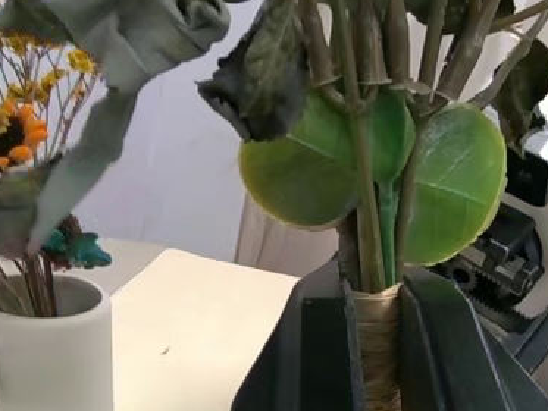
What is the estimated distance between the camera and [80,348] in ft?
0.806

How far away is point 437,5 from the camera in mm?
85

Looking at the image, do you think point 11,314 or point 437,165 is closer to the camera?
point 437,165

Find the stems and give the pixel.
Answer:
[372, 372]

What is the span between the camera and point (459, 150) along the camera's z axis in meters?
0.092

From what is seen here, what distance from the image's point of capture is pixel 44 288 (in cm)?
24.9

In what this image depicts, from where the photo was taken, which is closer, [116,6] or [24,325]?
[116,6]

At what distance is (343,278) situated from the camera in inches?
3.60

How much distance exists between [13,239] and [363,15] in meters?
0.064

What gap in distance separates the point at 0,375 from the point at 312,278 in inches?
7.53

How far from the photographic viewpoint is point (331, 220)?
91mm

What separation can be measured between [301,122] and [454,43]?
0.028 metres

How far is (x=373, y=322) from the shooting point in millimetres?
89

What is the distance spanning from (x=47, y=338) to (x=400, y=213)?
0.630 ft

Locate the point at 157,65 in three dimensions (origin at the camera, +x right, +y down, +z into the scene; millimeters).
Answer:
(-17, -21, 88)

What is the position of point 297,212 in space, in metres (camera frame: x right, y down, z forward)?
(0.004, 0.001, 0.092)

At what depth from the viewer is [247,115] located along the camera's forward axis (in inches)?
3.15
